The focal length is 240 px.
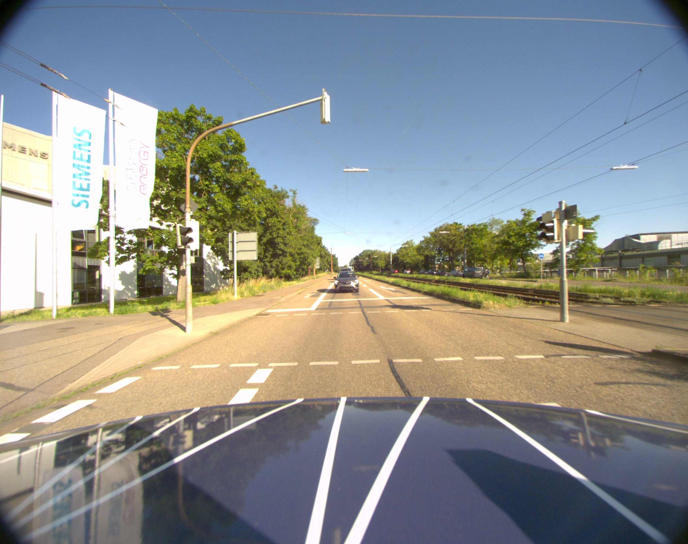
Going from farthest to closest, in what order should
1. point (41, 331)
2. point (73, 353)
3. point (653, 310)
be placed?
point (653, 310) → point (41, 331) → point (73, 353)

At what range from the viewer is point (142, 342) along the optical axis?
630 cm

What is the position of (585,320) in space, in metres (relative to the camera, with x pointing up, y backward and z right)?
(-1.43, -7.11, 7.05)

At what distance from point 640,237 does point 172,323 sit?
73.8 meters

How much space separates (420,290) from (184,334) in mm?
13916

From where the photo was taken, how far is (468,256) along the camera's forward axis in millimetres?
56845

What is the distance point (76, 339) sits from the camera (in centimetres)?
664

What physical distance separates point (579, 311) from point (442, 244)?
56.1 meters

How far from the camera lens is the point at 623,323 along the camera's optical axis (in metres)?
6.74

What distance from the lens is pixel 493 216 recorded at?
50.9m

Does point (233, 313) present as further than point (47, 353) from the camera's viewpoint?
Yes

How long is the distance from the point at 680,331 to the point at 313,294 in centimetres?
1617

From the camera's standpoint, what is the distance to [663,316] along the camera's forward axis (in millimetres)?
7574

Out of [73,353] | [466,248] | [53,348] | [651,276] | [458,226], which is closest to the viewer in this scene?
[73,353]

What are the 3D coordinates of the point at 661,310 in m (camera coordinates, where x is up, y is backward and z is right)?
(-1.36, -8.51, 11.07)

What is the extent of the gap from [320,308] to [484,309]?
6884mm

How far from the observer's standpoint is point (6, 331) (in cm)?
814

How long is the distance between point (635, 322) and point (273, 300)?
47.2 feet

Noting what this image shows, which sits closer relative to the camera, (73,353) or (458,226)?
(73,353)

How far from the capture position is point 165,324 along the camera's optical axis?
27.7 feet

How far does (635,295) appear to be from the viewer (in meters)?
11.0

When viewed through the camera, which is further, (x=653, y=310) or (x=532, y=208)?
(x=532, y=208)

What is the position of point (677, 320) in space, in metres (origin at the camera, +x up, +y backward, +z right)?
(-1.40, -7.03, 9.62)
